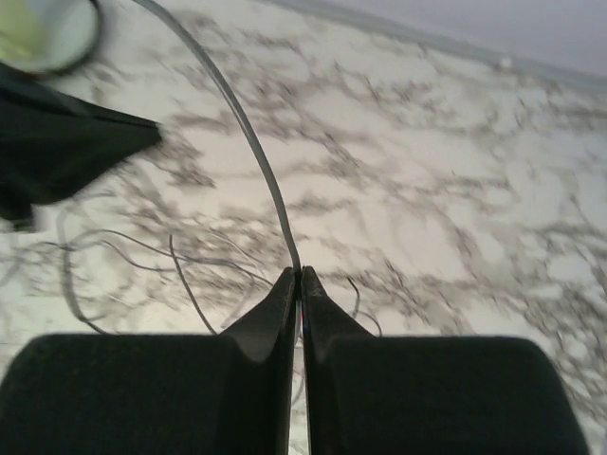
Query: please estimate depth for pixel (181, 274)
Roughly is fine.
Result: About 20 in
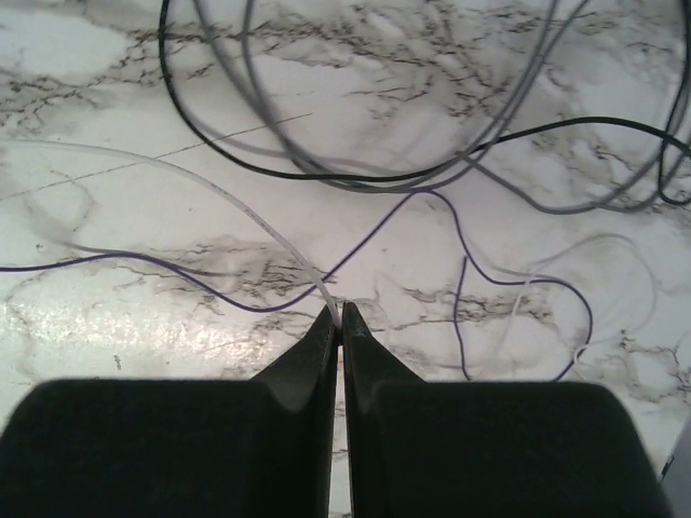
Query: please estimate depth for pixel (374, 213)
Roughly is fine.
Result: About 9 in
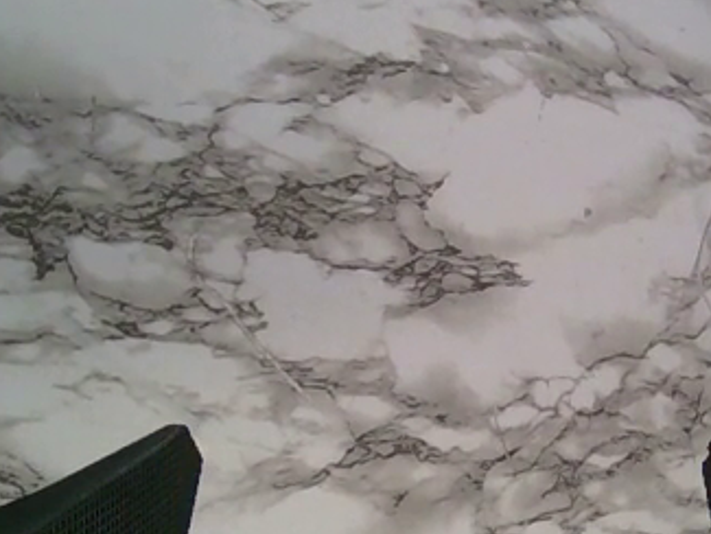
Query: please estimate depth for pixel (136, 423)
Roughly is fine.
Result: About 11 in
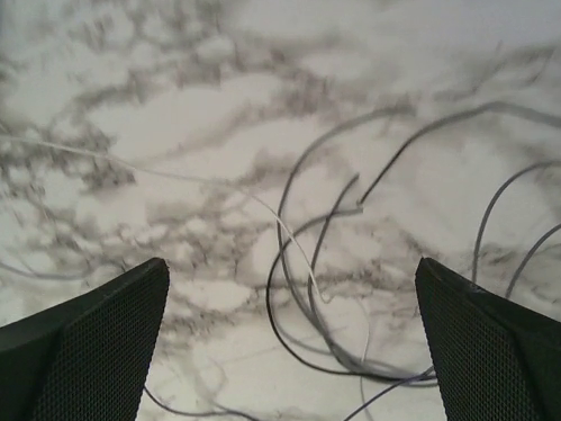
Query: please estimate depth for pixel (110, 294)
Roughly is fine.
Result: About 4 in
